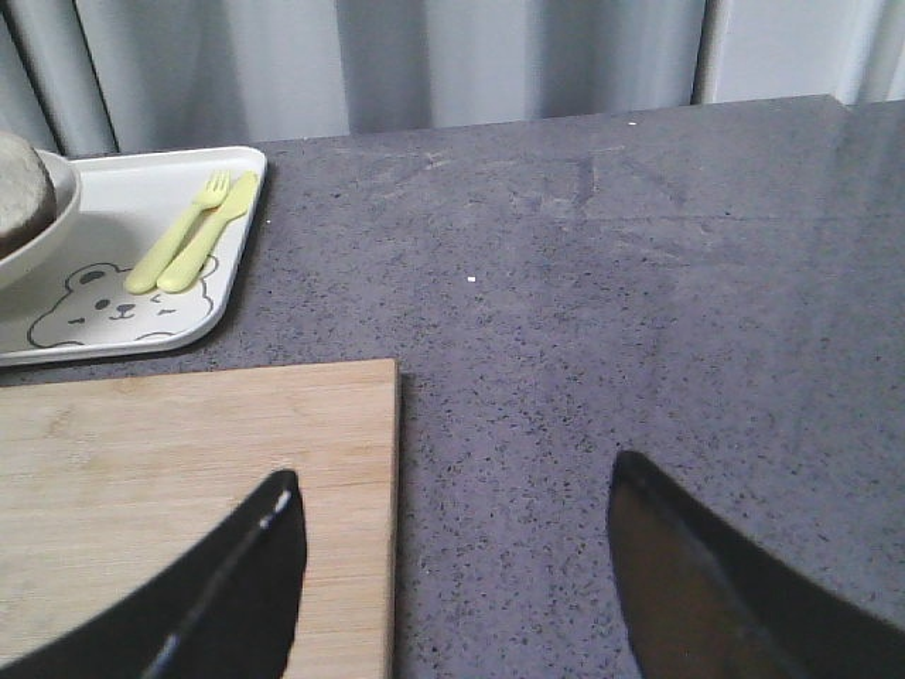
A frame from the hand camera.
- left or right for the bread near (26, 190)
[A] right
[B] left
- B
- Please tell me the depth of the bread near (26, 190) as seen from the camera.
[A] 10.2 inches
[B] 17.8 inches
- B
